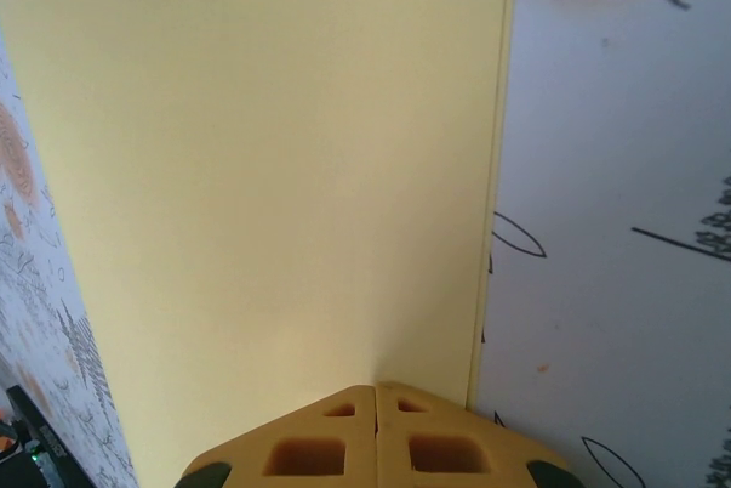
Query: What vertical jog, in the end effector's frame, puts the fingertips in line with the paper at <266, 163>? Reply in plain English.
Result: For the arm to point straight at the paper at <266, 163>, its up/down shift in the gripper's own frame is 44 mm up.
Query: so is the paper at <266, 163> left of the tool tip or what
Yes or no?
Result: yes
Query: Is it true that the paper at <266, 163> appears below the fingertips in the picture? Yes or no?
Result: No.
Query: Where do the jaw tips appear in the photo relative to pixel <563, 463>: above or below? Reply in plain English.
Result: In the photo, the jaw tips are above pixel <563, 463>.
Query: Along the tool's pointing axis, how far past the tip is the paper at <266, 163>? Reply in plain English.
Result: The paper at <266, 163> lies ahead of the gripper tips, along the gripper axis, by 19 mm.
